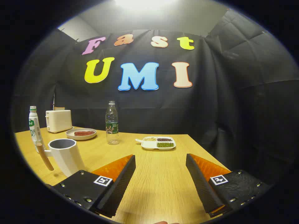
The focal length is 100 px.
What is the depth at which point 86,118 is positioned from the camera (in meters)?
0.776

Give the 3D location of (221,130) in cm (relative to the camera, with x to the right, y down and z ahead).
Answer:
(57.2, 17.1, 66.1)

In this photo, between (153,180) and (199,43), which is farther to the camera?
(199,43)

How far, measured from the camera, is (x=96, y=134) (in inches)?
21.14

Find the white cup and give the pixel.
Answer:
(66,155)

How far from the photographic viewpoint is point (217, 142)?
658 millimetres

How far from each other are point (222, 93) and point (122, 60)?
0.929 m

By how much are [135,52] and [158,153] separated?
3.119ft

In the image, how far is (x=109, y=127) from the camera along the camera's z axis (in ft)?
1.443

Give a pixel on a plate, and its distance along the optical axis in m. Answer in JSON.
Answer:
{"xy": [81, 134], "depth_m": 0.499}

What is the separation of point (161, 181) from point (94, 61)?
3.752ft

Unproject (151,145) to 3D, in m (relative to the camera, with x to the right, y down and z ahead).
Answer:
(0.005, 0.160, 0.411)

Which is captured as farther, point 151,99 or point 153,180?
point 151,99

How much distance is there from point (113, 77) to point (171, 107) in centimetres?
57.2

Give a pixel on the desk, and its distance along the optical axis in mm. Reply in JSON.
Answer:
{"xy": [159, 186], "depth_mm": 162}

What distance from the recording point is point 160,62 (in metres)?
0.799

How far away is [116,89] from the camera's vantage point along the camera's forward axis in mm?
790

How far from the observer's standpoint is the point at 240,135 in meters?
0.503

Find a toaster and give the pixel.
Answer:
(58, 120)

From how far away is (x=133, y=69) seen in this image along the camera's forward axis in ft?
2.614

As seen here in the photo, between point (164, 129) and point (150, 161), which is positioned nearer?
point (150, 161)

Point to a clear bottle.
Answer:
(112, 123)

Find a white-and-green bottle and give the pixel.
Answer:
(34, 129)
